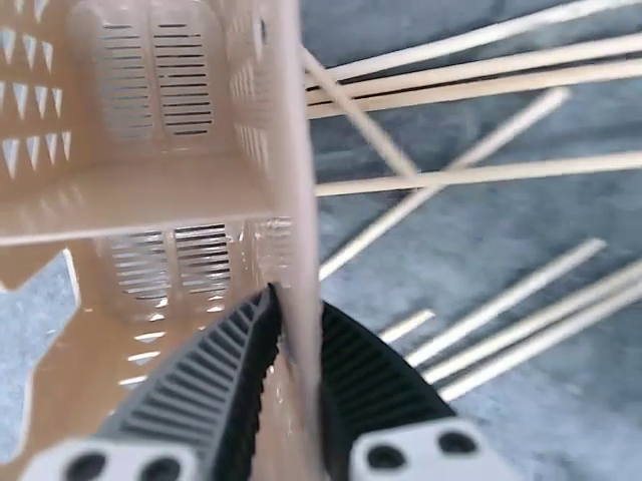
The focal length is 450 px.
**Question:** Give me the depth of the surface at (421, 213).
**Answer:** 20.8 cm

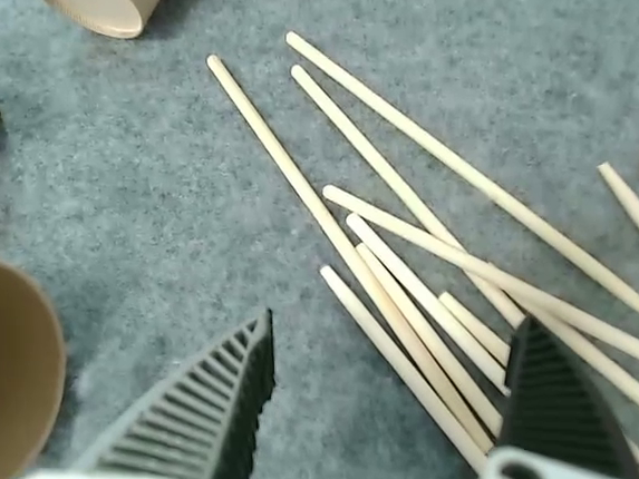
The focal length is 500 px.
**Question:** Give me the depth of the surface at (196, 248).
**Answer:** 19.1 cm

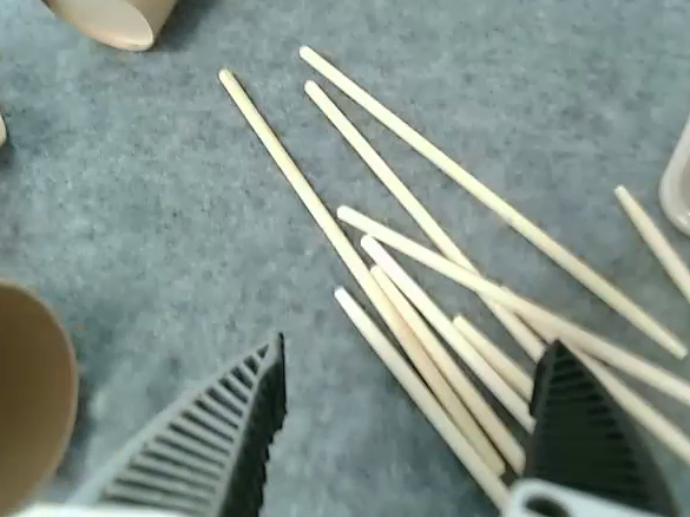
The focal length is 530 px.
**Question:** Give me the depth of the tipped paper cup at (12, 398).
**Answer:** 17.1 cm

